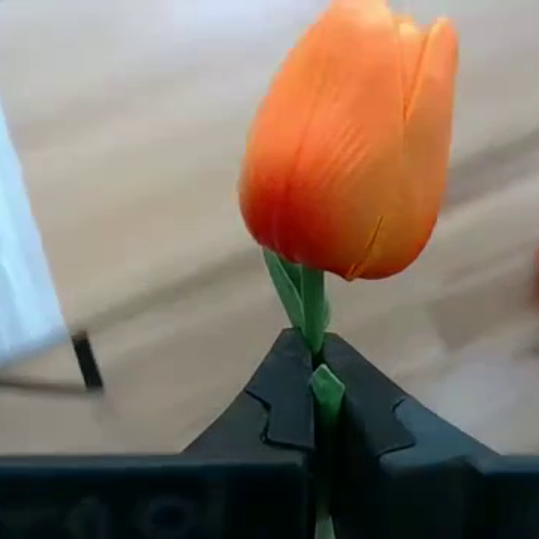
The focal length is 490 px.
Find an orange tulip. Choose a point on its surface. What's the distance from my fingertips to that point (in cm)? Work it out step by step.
Where the fingertips would meet: at (317, 358), depth ≈ 11.0 cm
Orange tulip: at (348, 138), depth ≈ 7.9 cm
Forward = object depth − fingertip depth = 7.9 − 11.0 = -3.1 cm
Right of the fingertips ≈ 0.2 cm
Down from the fingertips ≈ -4.1 cm
Distance = √(forward² + right² + down²) = √((-3.1)² + 0.2² + (-4.1)²) = 5.1 cm
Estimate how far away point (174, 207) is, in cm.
21.3
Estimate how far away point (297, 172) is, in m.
0.081
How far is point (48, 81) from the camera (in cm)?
23.5
